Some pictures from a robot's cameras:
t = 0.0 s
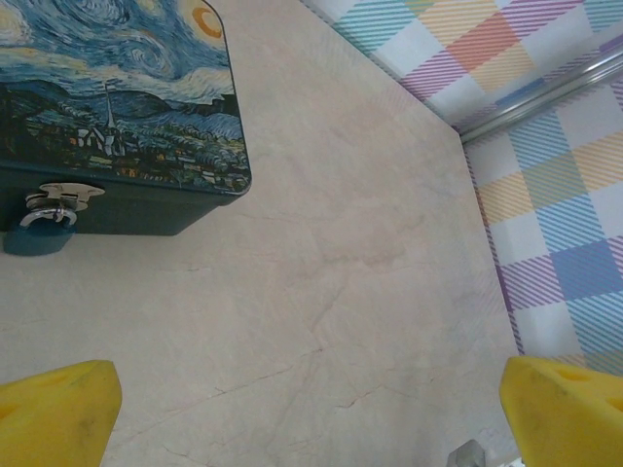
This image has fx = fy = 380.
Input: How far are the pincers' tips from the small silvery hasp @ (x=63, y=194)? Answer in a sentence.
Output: From the fingertips, the distance to the small silvery hasp @ (x=63, y=194) comes to 12.7cm.
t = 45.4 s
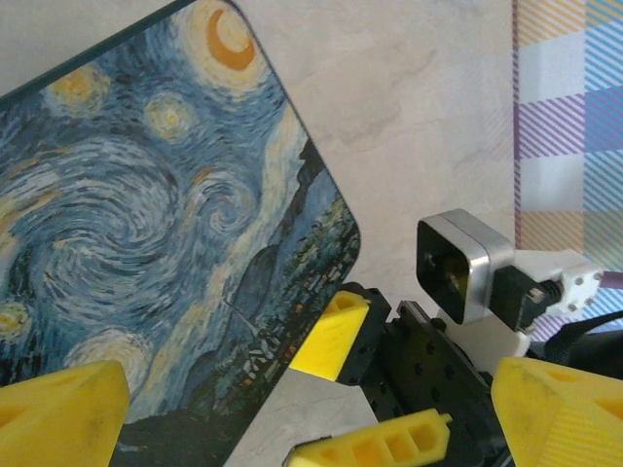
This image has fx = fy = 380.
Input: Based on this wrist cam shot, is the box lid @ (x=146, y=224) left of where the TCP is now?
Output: yes
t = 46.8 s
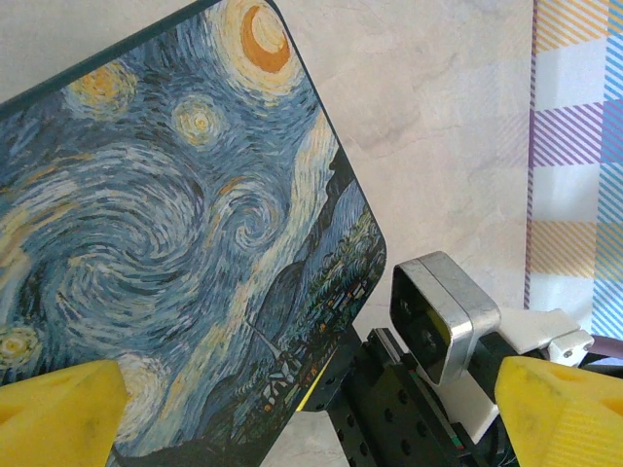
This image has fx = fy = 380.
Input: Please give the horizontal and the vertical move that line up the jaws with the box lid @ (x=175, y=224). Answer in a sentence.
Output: Before approaching the box lid @ (x=175, y=224), the arm must first move 3.6cm to the left and 2.9cm up.
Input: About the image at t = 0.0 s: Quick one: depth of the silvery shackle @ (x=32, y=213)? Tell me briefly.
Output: The silvery shackle @ (x=32, y=213) appears at a camera distance of 16.0cm.
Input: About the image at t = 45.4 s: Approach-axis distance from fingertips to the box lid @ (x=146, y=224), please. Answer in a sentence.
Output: The along-axis distance from the fingertips to the box lid @ (x=146, y=224) works out to 3.6cm.
